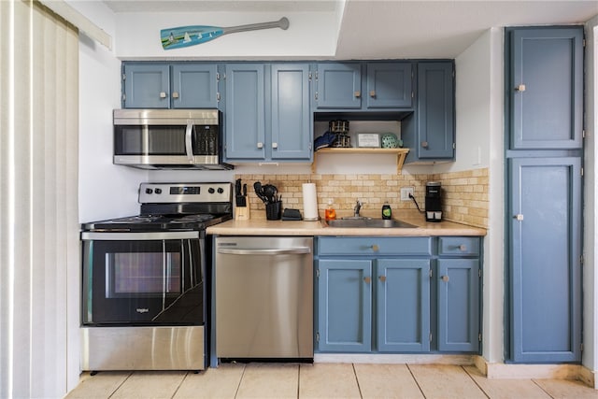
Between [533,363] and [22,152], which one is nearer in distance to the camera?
[22,152]

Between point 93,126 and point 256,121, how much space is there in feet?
3.53

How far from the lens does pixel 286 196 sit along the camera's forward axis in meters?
2.65

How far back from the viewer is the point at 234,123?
234 centimetres

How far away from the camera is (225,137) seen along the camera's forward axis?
2.34 metres

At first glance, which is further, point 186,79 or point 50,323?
point 186,79

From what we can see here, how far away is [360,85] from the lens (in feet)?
7.61

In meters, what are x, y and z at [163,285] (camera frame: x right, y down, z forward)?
(-0.84, 0.53, 1.92)

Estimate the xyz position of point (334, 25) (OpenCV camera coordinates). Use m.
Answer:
(0.25, -1.23, 2.20)

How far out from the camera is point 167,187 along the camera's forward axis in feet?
8.46

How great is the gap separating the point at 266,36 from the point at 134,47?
3.18ft

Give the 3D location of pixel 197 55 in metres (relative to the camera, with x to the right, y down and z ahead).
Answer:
(-0.73, -1.04, 2.26)

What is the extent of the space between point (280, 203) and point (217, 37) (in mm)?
1317

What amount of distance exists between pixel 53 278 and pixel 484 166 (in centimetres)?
260

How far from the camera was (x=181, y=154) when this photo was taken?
7.38 ft

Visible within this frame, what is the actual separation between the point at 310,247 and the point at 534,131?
1.52 meters

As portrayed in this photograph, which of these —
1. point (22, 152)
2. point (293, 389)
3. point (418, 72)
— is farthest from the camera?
point (418, 72)

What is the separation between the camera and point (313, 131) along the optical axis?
2473 mm

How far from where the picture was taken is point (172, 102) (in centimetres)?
234

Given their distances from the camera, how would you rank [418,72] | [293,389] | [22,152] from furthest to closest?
[418,72]
[293,389]
[22,152]

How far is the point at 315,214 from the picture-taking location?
247 centimetres

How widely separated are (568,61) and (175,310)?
2.81 m

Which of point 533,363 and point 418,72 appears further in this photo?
point 418,72
